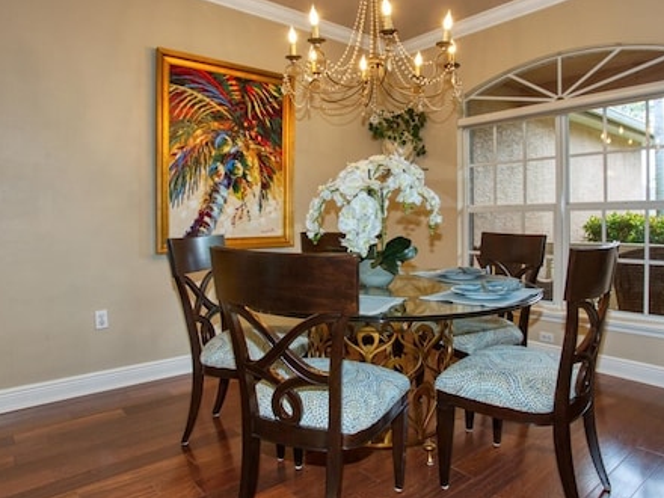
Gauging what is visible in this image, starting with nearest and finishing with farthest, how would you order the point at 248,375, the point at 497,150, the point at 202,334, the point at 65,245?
the point at 248,375
the point at 202,334
the point at 65,245
the point at 497,150

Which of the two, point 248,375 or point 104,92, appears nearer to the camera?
point 248,375

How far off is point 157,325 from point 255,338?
4.29ft

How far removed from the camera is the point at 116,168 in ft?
10.3

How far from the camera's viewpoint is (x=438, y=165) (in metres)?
4.11

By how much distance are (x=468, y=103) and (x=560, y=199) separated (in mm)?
1136

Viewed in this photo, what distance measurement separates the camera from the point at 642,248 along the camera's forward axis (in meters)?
2.98

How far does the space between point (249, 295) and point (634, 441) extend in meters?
1.98

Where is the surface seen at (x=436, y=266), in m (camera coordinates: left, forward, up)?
(-0.94, 4.21, -0.15)

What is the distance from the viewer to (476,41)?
372cm

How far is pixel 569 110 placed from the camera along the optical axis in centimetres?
323

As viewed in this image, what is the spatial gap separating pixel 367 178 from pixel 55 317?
2.14 metres

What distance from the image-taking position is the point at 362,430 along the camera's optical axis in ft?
4.93

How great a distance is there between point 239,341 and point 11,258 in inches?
79.2

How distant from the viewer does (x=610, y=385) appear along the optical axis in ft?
9.53

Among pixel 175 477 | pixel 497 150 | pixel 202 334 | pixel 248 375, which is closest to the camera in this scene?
pixel 248 375

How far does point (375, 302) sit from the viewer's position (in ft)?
5.82

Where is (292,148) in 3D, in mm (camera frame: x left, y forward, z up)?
(304, 3820, 797)

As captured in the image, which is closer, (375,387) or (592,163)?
(375,387)

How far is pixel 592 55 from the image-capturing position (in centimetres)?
306

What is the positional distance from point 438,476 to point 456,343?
603 mm

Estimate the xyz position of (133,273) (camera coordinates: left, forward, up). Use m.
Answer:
(1.26, 3.26, -0.15)

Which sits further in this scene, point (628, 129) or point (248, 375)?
point (628, 129)
